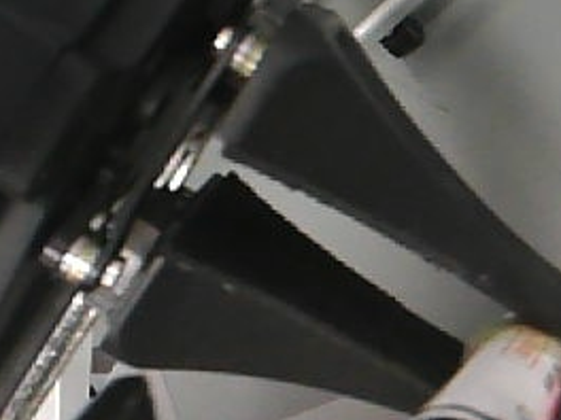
[request] Which one is farther, camera-wise: the spot at pixel [134, 228] or the spot at pixel [521, 204]?
[reply] It would be the spot at pixel [521, 204].
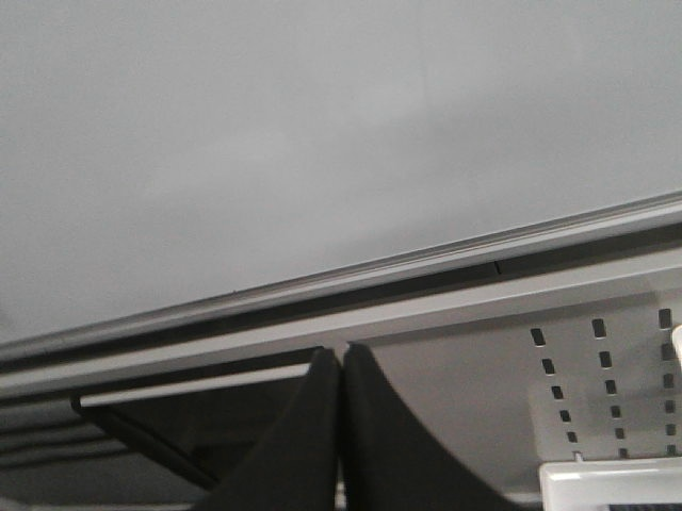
[request] Which one is farther, camera-wise: the spot at pixel [17, 264] or the spot at pixel [144, 70]?
[reply] It would be the spot at pixel [17, 264].
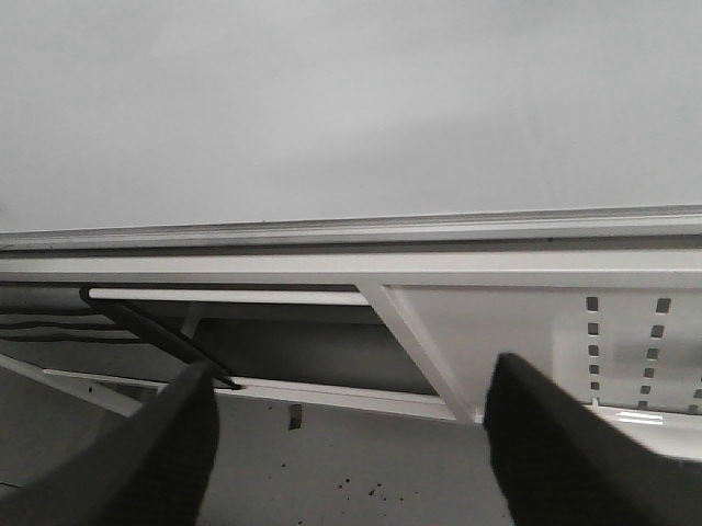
[request] Which one is farther, camera-wise: the spot at pixel [634, 169] or the spot at pixel [80, 237]?
[reply] It would be the spot at pixel [80, 237].
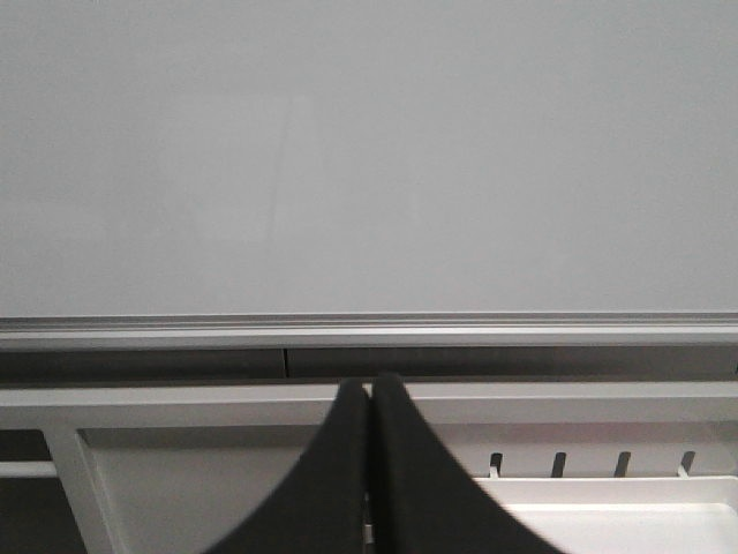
[request] Which one is farther, camera-wise: the spot at pixel [522, 434] or the spot at pixel [579, 111]?
[reply] It would be the spot at pixel [522, 434].
